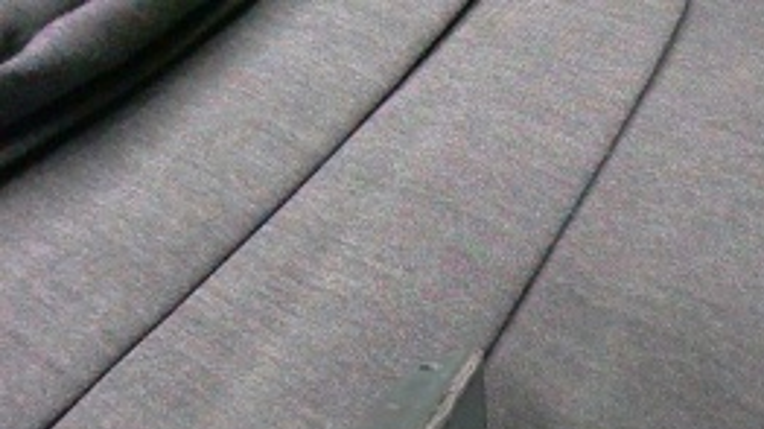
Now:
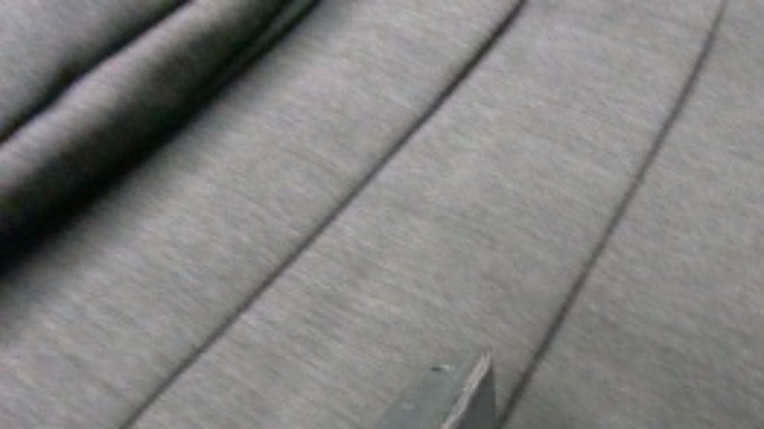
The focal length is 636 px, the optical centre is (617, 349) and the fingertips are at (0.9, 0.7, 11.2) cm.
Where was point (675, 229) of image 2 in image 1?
[647, 199]
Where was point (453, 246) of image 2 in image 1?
[416, 218]
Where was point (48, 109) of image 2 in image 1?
out of view
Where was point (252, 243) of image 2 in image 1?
[208, 217]
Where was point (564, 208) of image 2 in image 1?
[532, 179]
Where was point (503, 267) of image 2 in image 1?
[467, 238]
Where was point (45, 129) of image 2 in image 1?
out of view
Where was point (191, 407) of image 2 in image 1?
[138, 385]
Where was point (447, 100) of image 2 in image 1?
[415, 72]
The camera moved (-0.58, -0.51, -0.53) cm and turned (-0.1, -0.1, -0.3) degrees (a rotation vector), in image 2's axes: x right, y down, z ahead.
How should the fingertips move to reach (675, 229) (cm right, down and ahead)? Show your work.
In image 1: (647, 199)
Lens distortion: small
Corrected for the turn = (647, 199) rotated by (0.1, 0.1, 0.3) degrees = (649, 198)
Shift in y = 198 − 229 = -31 px
Pixels from centre = 198 − 349 = -151 px
Depth = (focal length × move down − pixels from centre × move ahead) ÷ shift = (636 × (-0.51) − (-151) × (-0.53)) ÷ (-31) = (-324.36 − 80.03) ÷ (-31) = -404.39 ÷ (-31) = 13.0 cm
Right of the camera = (x − centre x) × depth ÷ focal length = (675 − 617) × 13.0 ÷ 636 = 1.2 cm
Down from the camera = (y − centre y) × depth ÷ focal length = (229 − 349) × 13.0 ÷ 636 = -2.5 cm
Offset = (right, down, depth) − fingertips = (1.2, -2.5, 13.0) − (0.9, 0.7, 11.2) = (0.3, -3.2, 1.8) cm
Is that point where the fingertips would close? no
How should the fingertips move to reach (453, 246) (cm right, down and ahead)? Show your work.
In image 1: (416, 218)
Lens distortion: small
Corrected for the turn = (416, 218) rotated by (0.1, 0.1, 0.3) degrees = (418, 216)
Shift in x = 418 − 453 = -35 px
Pixels from centre = 418 − 617 = -199 px
Depth = (focal length × move right − pixels from centre × move ahead) ÷ shift = (636 × (-0.58) − (-199) × (-0.53)) ÷ (-35) = (-368.88 − 105.47) ÷ (-35) = -474.35 ÷ (-35) = 13.6 cm
Right of the camera = (x − centre x) × depth ÷ focal length = (453 − 617) × 13.6 ÷ 636 = -3.5 cm
Down from the camera = (y − centre y) × depth ÷ focal length = (246 − 349) × 13.6 ÷ 636 = -2.2 cm
Offset = (right, down, depth) − fingertips = (-3.5, -2.2, 13.6) − (0.9, 0.7, 11.2) = (-4.4, -2.9, 2.4) cm
Is that point where the fingertips would close? no
